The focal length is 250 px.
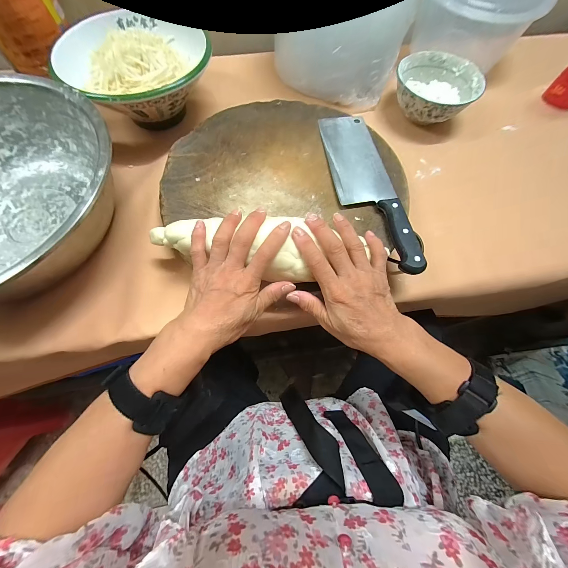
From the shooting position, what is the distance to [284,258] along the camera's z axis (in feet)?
0.864

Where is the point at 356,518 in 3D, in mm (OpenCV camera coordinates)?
(56, 181, 192)

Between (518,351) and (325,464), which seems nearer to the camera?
(325,464)

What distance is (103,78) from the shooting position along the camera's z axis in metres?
0.374

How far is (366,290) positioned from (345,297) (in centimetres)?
2.4

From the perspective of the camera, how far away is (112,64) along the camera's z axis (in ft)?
1.204

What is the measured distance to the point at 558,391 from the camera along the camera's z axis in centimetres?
70.7

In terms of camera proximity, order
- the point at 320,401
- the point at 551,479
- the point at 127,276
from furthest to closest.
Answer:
1. the point at 320,401
2. the point at 127,276
3. the point at 551,479

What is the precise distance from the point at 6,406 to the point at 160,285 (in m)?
0.850

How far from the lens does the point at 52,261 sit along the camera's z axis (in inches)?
11.02

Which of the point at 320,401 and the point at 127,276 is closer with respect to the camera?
the point at 127,276

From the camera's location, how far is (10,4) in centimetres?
36.7

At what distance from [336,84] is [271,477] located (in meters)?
0.603

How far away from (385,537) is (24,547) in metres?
0.247

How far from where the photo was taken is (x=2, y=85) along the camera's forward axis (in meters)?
0.348

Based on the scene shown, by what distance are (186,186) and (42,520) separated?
36.3cm

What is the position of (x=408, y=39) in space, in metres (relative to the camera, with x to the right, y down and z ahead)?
(0.285, -0.559, 0.568)

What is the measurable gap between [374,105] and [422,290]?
0.379 metres

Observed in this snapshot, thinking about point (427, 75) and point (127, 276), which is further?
point (427, 75)

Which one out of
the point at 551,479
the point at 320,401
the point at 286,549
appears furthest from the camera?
the point at 320,401

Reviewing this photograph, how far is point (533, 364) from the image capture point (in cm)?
76.8

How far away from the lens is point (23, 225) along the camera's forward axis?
1.239ft

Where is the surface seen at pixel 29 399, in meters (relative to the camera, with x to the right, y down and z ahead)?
(-0.821, 0.373, 0.804)
